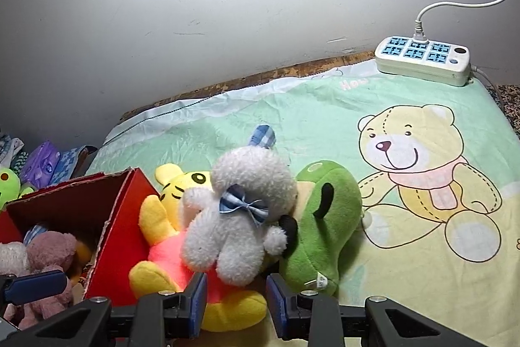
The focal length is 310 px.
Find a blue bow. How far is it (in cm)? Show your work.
Pixel: (234, 202)
Opposite edges: (221, 195), (268, 213)
Size in pixels = √((268 - 221)² + (213 - 195)²) = 50 px
Physical size ≈ 4.1 cm
Depth = focal length × physical size / size in pixels = 310 × 4.1 / 50 = 25.4 cm
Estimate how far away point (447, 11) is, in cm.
42.6
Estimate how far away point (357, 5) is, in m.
0.47
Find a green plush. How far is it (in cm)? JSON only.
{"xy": [323, 232], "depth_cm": 25.8}
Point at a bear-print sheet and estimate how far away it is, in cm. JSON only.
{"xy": [428, 165], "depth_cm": 32.3}
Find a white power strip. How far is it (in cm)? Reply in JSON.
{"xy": [424, 56], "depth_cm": 40.3}
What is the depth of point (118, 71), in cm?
64.9
